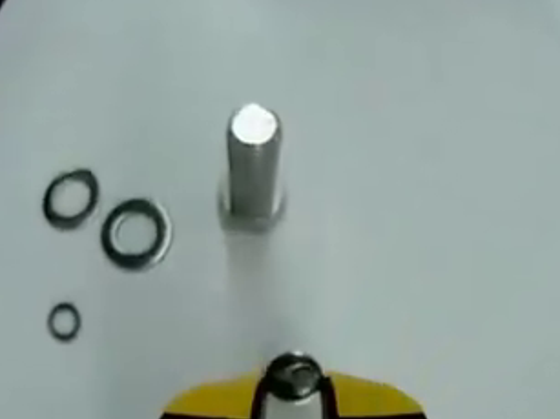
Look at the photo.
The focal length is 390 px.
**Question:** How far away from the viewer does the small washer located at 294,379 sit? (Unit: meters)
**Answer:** Close to 0.126 m.

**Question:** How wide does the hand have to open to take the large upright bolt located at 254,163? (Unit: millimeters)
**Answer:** Best guess: 19 mm.

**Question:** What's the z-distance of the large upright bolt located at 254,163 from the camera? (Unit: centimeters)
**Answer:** Its depth is about 13.8 cm.

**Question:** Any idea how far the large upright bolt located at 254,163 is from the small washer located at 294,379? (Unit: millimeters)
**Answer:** Estimated: 79 mm.

